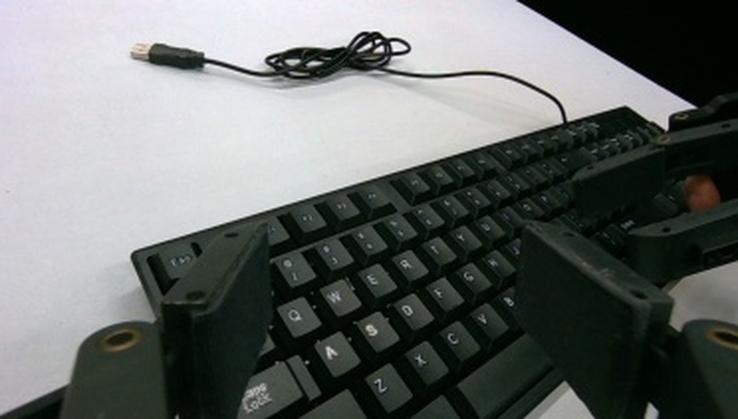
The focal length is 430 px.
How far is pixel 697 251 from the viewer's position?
0.516ft

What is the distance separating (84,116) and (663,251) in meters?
0.283

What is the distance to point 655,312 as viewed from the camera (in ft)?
0.223

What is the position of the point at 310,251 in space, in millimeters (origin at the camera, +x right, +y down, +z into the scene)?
(-25, 18, 183)

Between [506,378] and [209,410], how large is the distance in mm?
128

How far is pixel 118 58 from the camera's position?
28.2cm

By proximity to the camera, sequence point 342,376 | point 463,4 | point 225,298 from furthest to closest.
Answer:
point 463,4 → point 342,376 → point 225,298

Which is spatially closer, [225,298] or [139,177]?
[225,298]

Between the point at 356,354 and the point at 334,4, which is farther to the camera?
the point at 334,4

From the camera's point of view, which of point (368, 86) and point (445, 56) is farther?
point (445, 56)

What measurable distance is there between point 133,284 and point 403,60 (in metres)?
0.307

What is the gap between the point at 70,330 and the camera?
0.498 feet

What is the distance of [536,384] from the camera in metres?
0.172

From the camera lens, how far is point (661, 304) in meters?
0.068

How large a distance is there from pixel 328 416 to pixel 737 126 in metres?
0.208

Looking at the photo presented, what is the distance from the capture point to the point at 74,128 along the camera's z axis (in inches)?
8.88

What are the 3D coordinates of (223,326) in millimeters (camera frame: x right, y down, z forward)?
(-25, 20, 74)

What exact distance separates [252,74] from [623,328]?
11.18 inches

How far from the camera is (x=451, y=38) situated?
465 millimetres

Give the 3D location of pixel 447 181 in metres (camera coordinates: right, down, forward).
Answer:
(0.043, -0.015, 0.239)

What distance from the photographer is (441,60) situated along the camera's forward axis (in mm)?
418

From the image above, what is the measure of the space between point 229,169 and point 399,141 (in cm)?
11.9

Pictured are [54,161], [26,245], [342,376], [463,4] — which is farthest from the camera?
[463,4]
